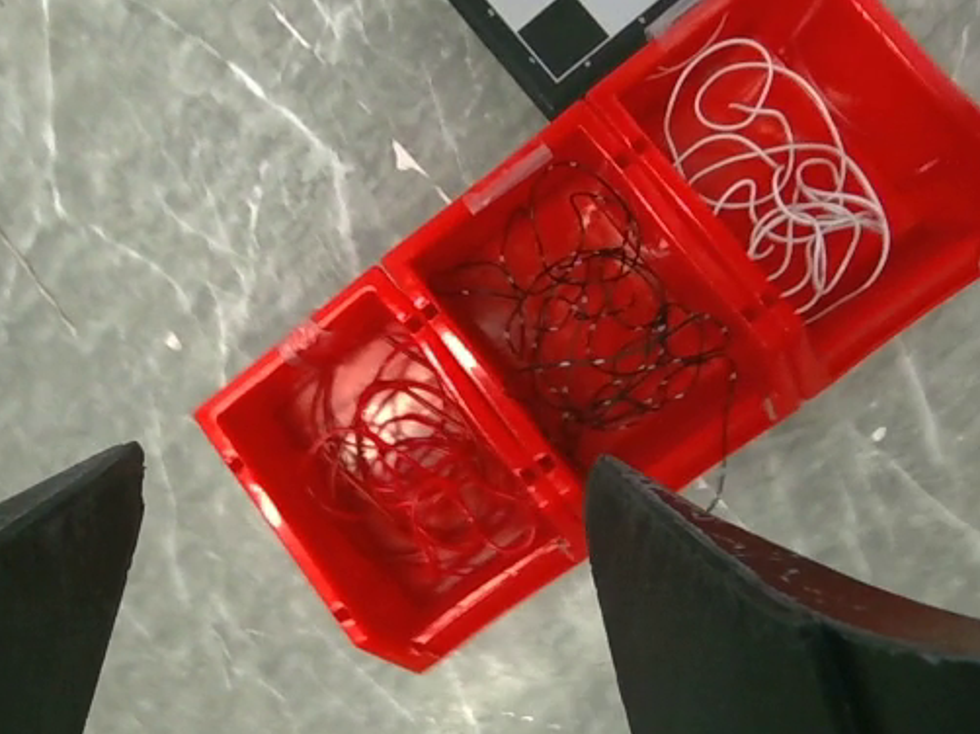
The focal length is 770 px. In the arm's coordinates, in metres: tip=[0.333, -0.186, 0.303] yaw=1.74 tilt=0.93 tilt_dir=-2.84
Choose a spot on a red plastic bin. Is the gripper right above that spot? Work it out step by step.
Red plastic bin: pixel (922, 141)
Going straight down, the gripper lands at: (471, 426)
Offset right in the picture ≈ 0.210 m
Offset up in the picture ≈ 0.136 m
Picture right, in the arm's axes = (cos(yaw), sin(yaw)) = (cos(1.74), sin(1.74)) = (-0.168, 0.986)
Picture up, in the arm's axes = (-sin(yaw), cos(yaw)) = (-0.986, -0.168)
Move = offset right × picture right + offset up × picture up = 0.210 × (-0.168, 0.986) + 0.136 × (-0.986, -0.168) = (-0.169, 0.184) m
New position = tip + move = (0.333, -0.186) + (-0.169, 0.184) = (0.164, -0.002) m
Length of the move = √((-0.169)² + 0.184²) = 0.250 m
Lined up (within 0.02 m)? 0.250 ≥ 0.02, so no
